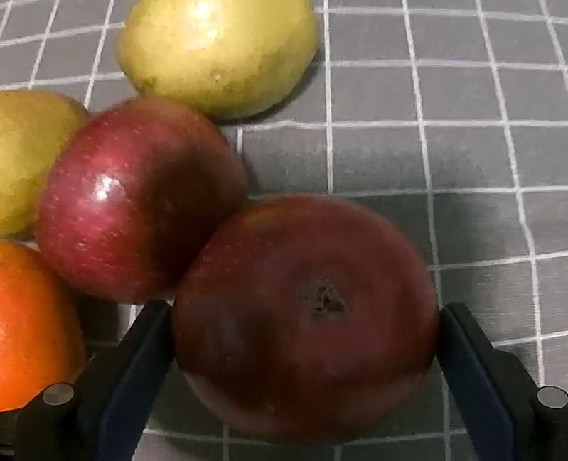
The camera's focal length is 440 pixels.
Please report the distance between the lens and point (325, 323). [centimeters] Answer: ~9.0 cm
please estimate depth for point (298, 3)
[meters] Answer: ~0.151 m
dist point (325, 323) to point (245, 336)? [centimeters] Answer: ~1.7 cm
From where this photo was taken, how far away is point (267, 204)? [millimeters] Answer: ~111 mm
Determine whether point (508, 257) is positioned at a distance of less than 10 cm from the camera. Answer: no
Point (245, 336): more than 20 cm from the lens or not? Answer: no
